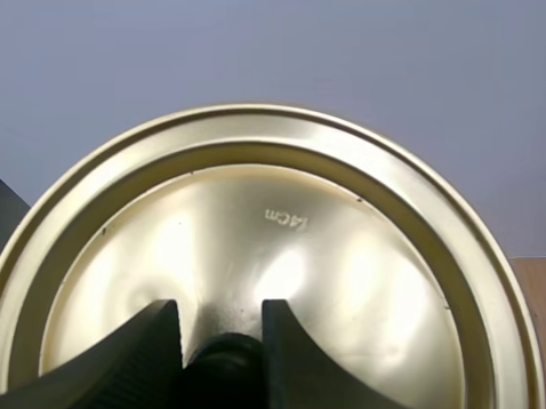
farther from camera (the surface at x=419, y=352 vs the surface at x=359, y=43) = the surface at x=359, y=43
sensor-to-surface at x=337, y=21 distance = 30 cm
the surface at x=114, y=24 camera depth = 32 cm
